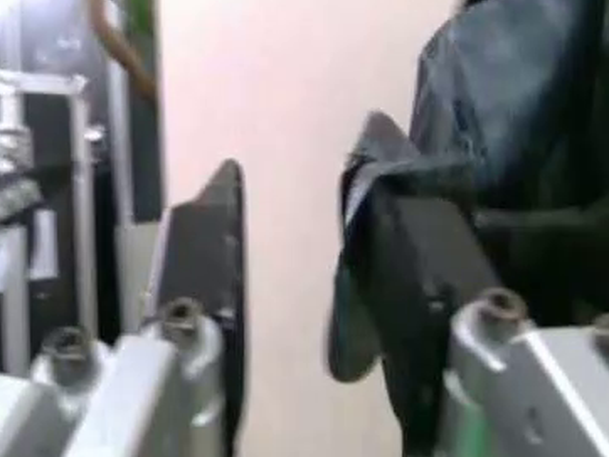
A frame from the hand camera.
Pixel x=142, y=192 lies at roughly 1403 millimeters from the camera.
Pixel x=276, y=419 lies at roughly 648 millimeters from the camera.
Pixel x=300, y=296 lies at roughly 619 millimeters from the camera.
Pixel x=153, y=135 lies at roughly 1416 millimeters from the camera.
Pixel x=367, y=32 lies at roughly 546 millimeters from the camera.
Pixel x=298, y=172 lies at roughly 613 millimeters from the camera.
